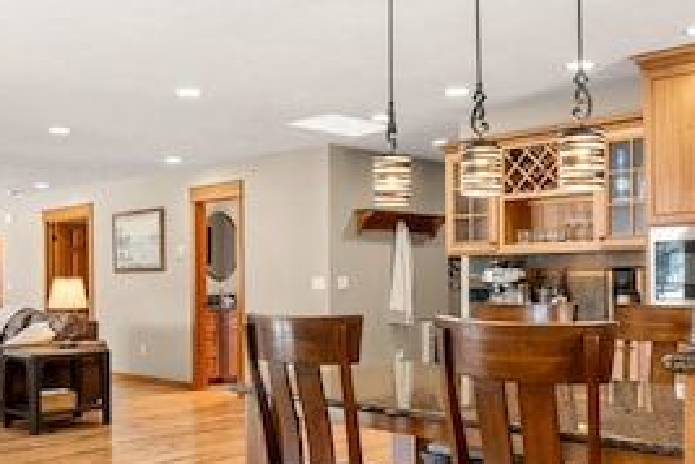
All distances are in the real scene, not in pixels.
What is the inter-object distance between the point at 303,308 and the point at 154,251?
7.69ft

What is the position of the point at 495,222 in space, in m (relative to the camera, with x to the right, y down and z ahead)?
(1.02, -0.06, 5.70)

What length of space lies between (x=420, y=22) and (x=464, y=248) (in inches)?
95.6

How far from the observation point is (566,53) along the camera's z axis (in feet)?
14.2

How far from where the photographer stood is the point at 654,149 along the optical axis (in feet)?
14.4

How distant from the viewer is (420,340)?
7674 millimetres

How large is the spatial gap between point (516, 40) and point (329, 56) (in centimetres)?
95

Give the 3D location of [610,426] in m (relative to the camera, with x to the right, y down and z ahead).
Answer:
(0.65, 0.48, 2.03)

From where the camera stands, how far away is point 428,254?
8118 millimetres

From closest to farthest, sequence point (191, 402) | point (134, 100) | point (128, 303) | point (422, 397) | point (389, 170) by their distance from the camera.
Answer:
point (422, 397) → point (389, 170) → point (134, 100) → point (191, 402) → point (128, 303)

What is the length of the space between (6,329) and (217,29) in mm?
4463

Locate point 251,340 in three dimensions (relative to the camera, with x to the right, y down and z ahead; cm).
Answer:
(-30, 34, 262)

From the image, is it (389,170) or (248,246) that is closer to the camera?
(389,170)

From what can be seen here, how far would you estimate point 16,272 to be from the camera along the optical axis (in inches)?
447

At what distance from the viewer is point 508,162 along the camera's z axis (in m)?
5.70

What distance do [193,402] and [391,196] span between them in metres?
4.57

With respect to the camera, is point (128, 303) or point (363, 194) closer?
point (363, 194)

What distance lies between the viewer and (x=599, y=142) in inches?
111

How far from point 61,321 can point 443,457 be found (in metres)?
4.76

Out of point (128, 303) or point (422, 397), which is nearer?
point (422, 397)

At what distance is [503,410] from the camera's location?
2026 millimetres

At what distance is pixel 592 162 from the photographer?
281 cm

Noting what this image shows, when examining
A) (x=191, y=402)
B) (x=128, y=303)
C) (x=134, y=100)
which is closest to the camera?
(x=134, y=100)
